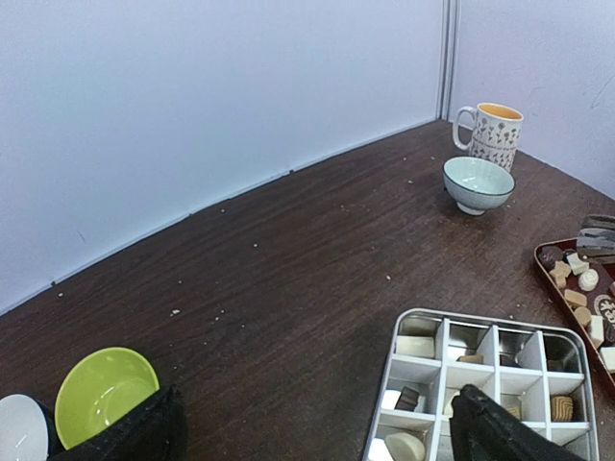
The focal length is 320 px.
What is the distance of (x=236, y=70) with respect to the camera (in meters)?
0.45

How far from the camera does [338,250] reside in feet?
1.35

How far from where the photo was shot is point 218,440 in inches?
9.26

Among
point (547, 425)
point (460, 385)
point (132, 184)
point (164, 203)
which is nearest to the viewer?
point (547, 425)

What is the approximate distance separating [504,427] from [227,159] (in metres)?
0.53

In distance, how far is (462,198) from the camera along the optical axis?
0.42 meters

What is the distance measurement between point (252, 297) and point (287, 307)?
45mm

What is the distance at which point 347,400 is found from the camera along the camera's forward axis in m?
0.26

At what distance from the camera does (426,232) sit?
42.6 centimetres

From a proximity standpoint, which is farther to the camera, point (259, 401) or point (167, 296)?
point (167, 296)

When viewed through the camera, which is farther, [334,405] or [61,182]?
[61,182]

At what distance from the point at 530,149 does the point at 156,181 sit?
797 millimetres

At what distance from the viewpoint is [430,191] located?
503mm

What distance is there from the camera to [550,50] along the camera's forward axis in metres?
0.49

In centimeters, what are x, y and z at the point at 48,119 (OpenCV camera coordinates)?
(-36.1, -16.2, 31.2)

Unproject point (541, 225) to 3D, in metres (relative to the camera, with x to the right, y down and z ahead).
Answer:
(0.352, -0.023, 0.420)

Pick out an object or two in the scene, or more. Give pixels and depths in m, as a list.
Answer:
- counter (289,250): 0.418 m
- divided box (480,320): 0.249 m
- green bowl (101,394): 0.244 m

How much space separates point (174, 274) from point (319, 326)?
20.7 cm
